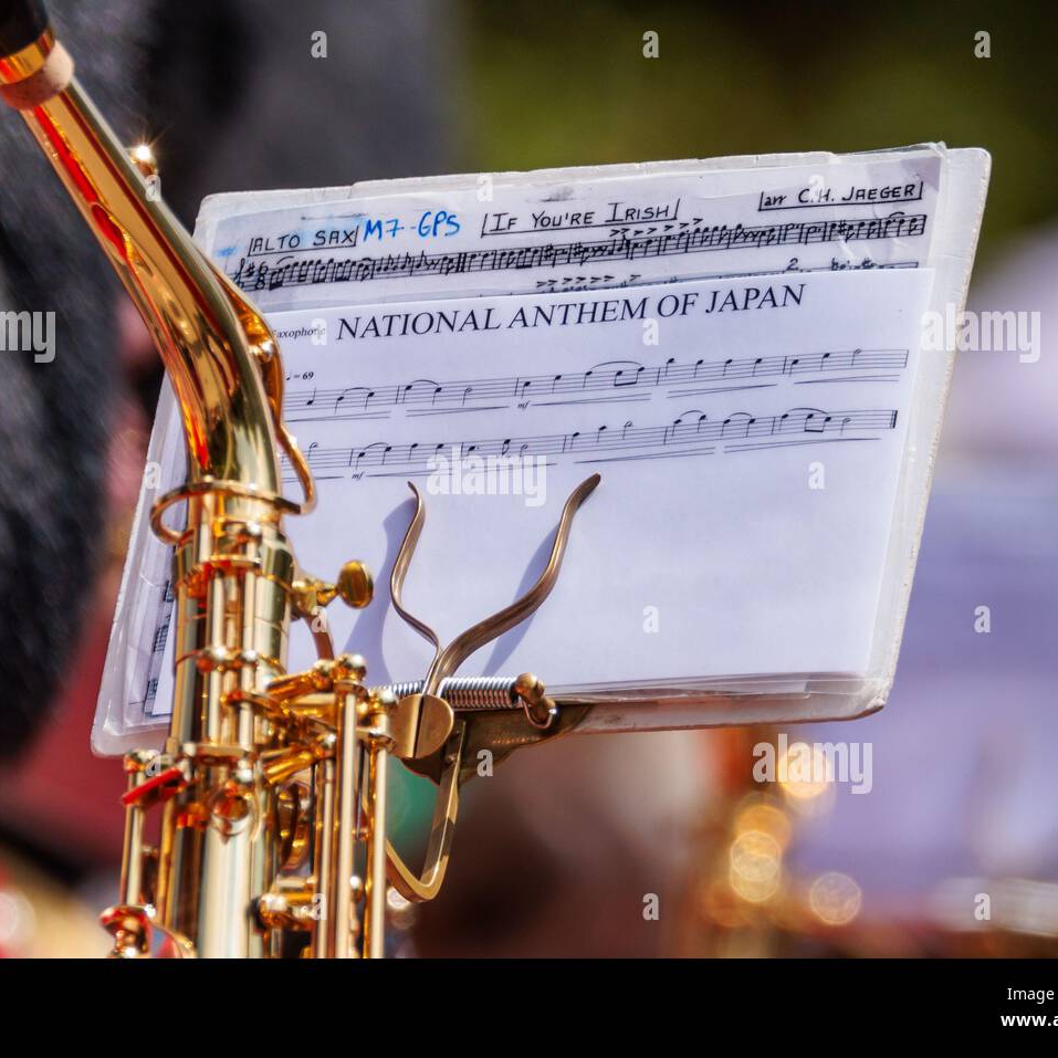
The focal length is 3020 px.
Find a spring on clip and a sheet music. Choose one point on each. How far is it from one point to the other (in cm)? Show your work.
Spring on clip: pixel (467, 692), depth ≈ 67.0 cm
Sheet music: pixel (590, 406), depth ≈ 69.4 cm
Gap in the image plane ≈ 7.0 cm
Depth gap = 69.4 - 67.0 = 2.4 cm
Total distance = sqrt(gap in the image plane^2 + depth gap^2) = sqrt(7.0^2 + 2.4^2) = 7.4 cm
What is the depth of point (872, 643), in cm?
65.6
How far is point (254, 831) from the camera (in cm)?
65.8
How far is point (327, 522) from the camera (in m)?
0.71
